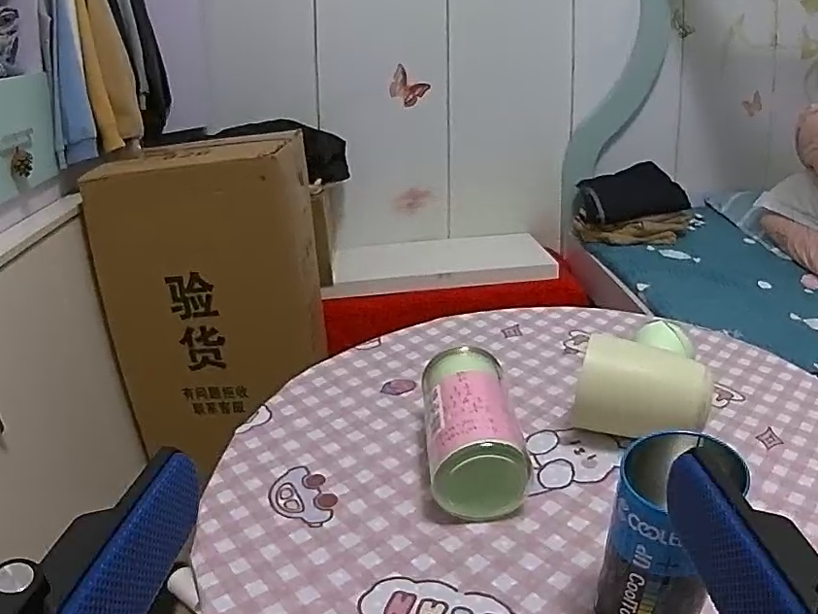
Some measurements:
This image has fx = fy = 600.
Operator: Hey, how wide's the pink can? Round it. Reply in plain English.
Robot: Approximately 6 centimeters.
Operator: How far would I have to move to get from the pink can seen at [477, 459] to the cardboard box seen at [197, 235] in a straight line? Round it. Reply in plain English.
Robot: The distance is about 89 centimeters.
